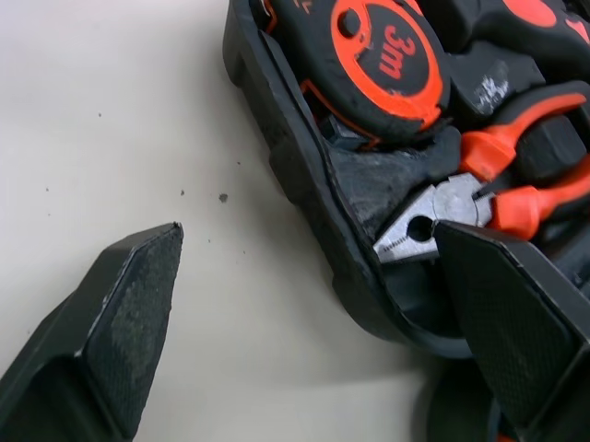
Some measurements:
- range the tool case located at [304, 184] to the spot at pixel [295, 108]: 2.2 centimeters
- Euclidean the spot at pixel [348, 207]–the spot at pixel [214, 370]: 5.9 centimeters
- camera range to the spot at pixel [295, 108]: 10.1 centimeters
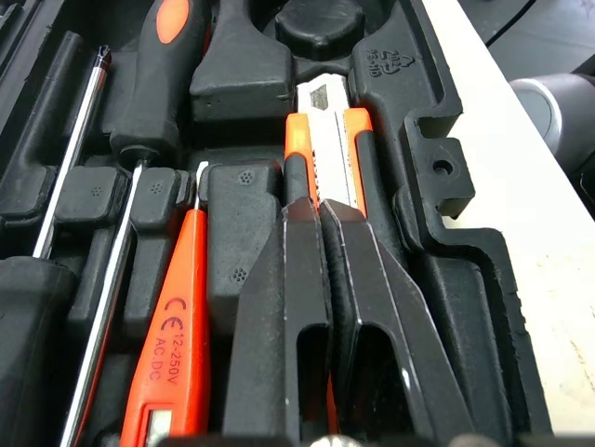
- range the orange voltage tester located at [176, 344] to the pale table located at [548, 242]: 11.6 centimeters
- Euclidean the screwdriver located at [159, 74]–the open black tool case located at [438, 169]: 10.0 centimeters
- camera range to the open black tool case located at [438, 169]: 10.6 centimeters
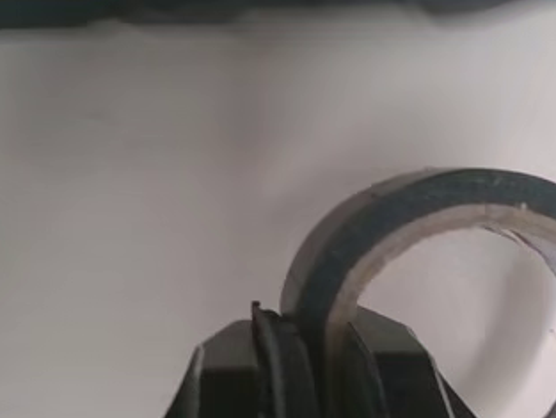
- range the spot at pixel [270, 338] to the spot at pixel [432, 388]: 1.8 centimeters
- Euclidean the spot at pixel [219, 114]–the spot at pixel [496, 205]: 4.7 centimeters
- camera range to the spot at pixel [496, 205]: 8.9 centimeters
